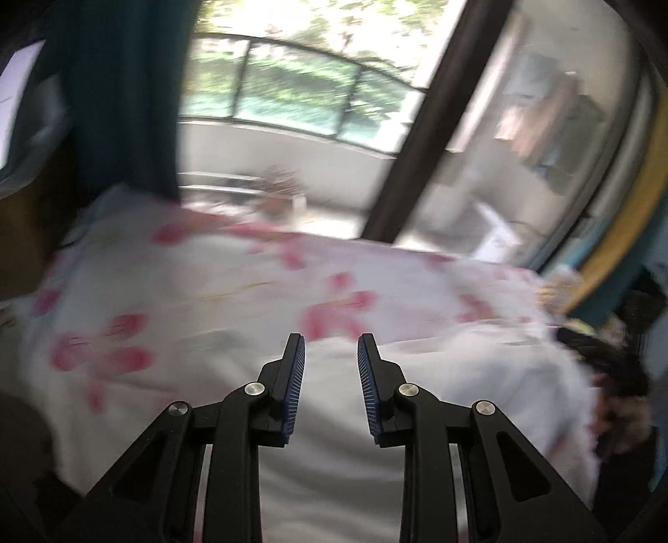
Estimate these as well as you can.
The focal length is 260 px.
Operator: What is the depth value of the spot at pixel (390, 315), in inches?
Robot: Roughly 11.7 inches.
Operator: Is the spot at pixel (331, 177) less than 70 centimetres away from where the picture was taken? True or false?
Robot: False.
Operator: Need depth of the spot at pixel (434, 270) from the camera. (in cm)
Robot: Roughly 39.7 centimetres.
